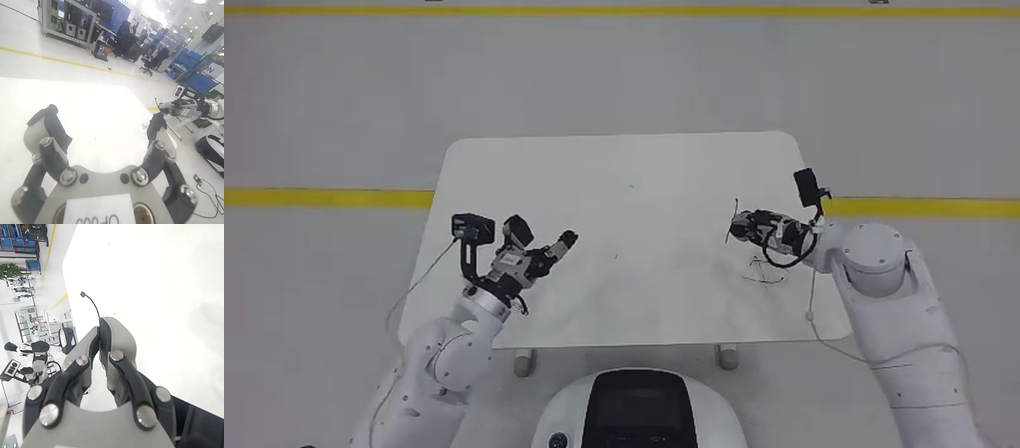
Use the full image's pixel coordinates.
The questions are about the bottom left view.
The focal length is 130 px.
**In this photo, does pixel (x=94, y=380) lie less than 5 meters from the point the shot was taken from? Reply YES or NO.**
YES.

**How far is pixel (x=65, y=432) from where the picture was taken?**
About 55 millimeters.

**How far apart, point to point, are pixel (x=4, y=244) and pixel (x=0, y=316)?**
About 3287 millimeters.

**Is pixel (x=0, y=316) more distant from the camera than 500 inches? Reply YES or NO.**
NO.

